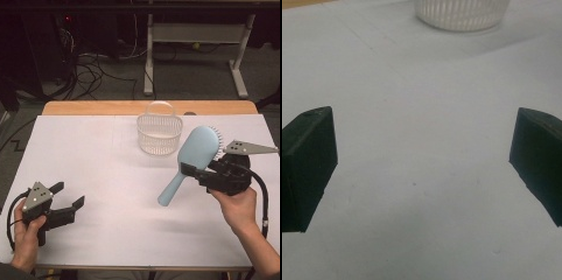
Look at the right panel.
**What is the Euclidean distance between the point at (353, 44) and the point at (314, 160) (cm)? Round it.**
approx. 23 cm

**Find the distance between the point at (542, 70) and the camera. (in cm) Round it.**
approx. 28 cm

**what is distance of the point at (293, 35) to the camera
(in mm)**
approx. 287 mm

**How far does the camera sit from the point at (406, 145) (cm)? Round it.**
approx. 19 cm

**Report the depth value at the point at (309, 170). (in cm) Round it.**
approx. 8 cm

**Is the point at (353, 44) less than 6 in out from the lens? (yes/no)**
no

